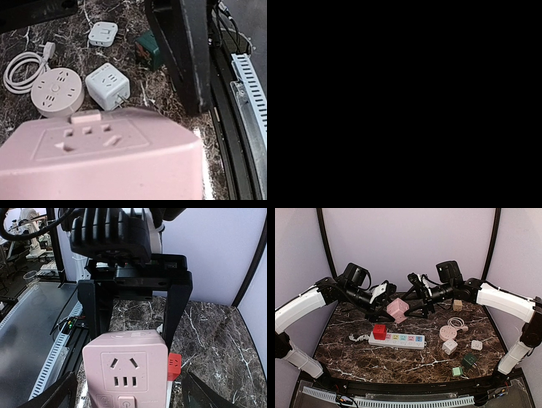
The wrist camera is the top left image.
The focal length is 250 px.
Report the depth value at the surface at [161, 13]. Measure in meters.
Approximately 0.119 m.
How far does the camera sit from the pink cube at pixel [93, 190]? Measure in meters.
0.057 m from the camera.
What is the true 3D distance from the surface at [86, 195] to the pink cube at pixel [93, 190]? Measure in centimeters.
They're about 0.2 cm apart.
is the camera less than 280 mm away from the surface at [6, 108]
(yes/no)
no
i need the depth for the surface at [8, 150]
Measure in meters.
Around 0.068 m.
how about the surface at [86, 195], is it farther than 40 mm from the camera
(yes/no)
yes
